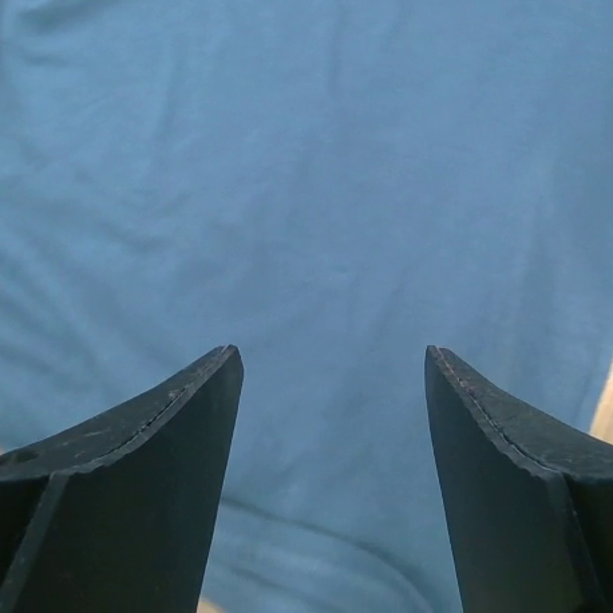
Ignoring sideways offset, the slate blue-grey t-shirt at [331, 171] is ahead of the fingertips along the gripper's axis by 18.5 centimetres.
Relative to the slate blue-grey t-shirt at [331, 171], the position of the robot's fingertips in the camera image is lower.
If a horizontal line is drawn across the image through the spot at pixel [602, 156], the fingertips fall below it.
